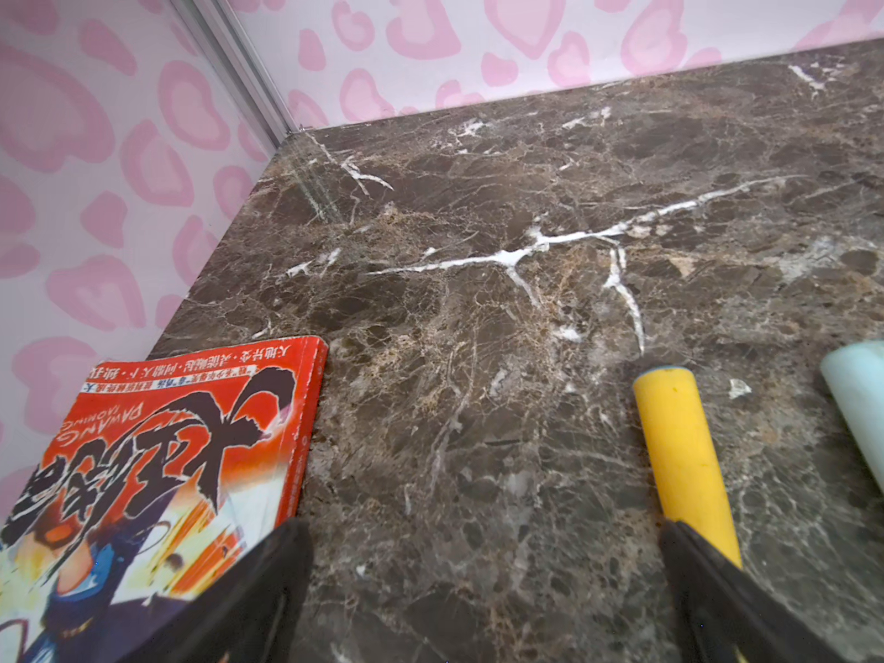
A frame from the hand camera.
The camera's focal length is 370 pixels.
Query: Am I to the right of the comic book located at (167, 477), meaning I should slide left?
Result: Yes.
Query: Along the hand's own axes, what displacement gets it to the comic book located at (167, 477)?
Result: 15.8 cm left / 5.8 cm down / 7.4 cm forward.
